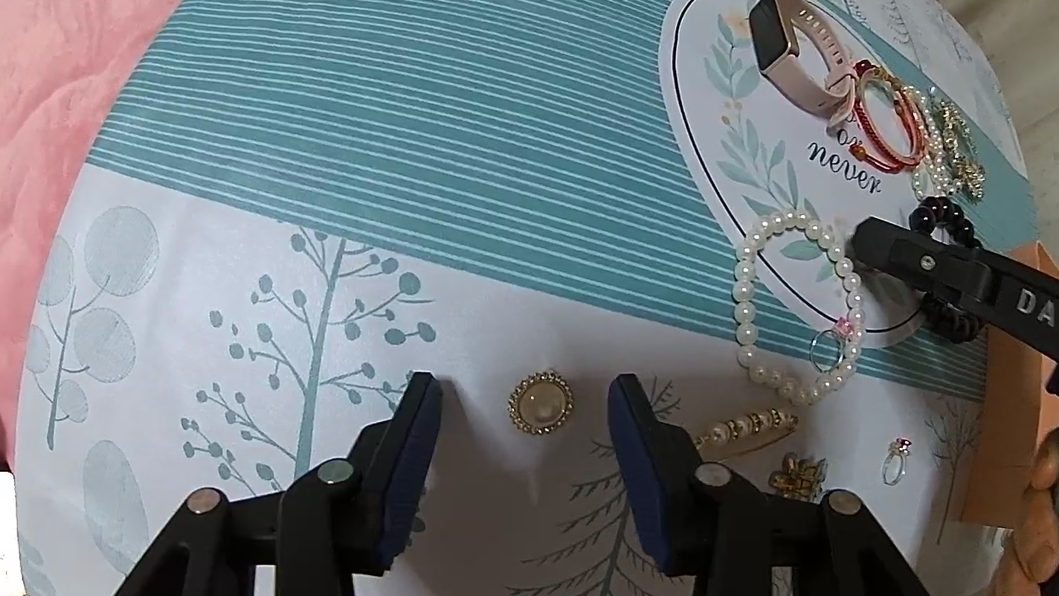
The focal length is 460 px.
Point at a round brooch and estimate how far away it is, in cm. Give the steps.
Location: (540, 402)
Endpoints: (511, 422), (568, 385)
Size in the image = sqrt((568 - 511)**2 + (422 - 385)**2) = 68 px
True size ~ 2.0 cm
Distance = focal length * true size / size in the image = 460 * 2.0 / 68 = 13.5 cm
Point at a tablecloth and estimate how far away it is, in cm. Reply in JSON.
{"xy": [387, 184], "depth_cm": 13.7}
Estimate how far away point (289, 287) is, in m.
0.13
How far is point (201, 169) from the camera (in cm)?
13.0
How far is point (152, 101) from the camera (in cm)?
13.2
